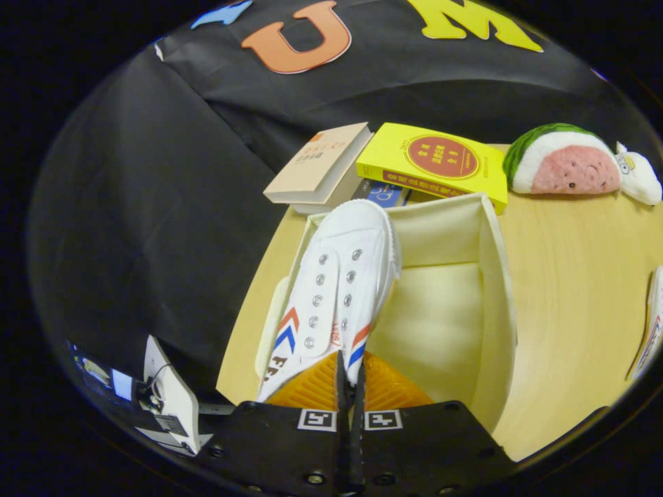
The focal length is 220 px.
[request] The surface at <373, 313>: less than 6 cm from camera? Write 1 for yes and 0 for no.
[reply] 0
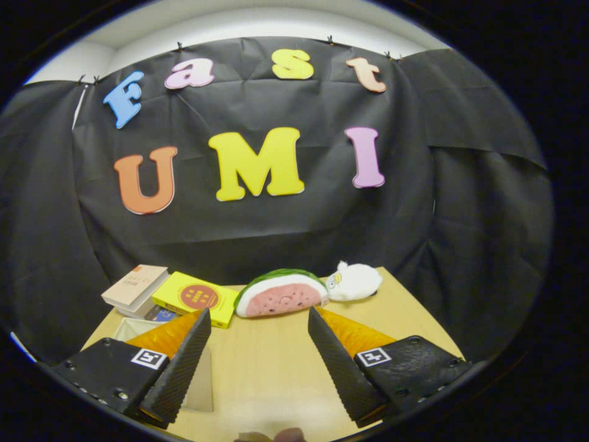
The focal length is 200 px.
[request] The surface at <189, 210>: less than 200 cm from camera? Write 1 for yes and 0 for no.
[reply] 1
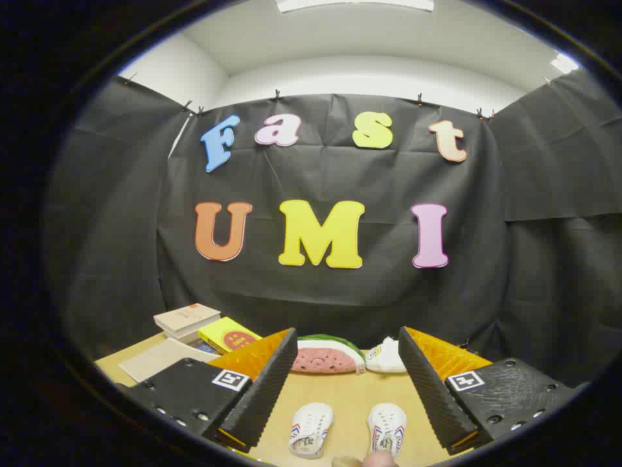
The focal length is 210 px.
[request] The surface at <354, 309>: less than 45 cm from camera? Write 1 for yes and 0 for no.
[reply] 0
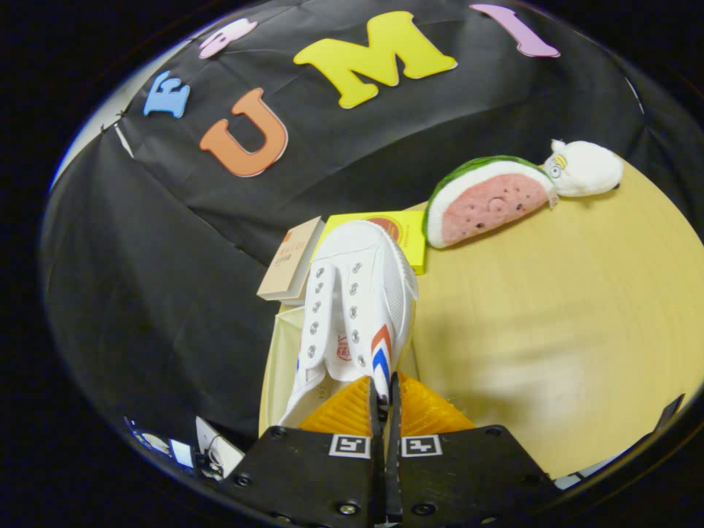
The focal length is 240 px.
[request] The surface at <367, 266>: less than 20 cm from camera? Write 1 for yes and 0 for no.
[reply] 1
